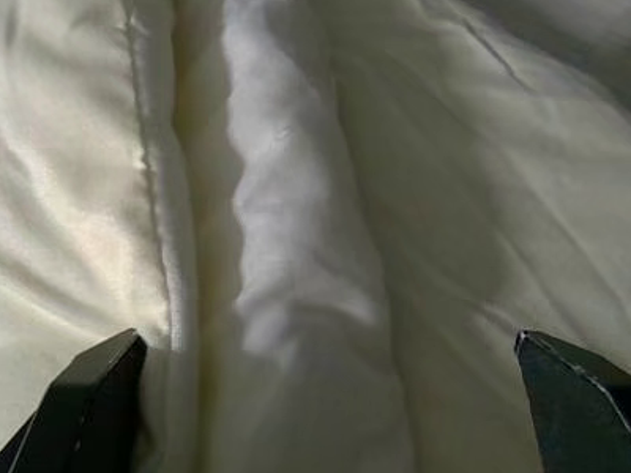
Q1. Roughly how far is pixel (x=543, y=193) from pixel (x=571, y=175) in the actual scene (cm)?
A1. about 1.0 cm

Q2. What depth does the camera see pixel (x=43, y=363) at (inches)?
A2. about 4.7 in

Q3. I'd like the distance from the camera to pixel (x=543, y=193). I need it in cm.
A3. about 20.7 cm

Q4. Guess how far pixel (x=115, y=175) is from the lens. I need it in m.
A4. about 0.128 m

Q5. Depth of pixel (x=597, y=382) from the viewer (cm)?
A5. about 8.8 cm

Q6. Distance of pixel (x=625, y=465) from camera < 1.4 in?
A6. nope

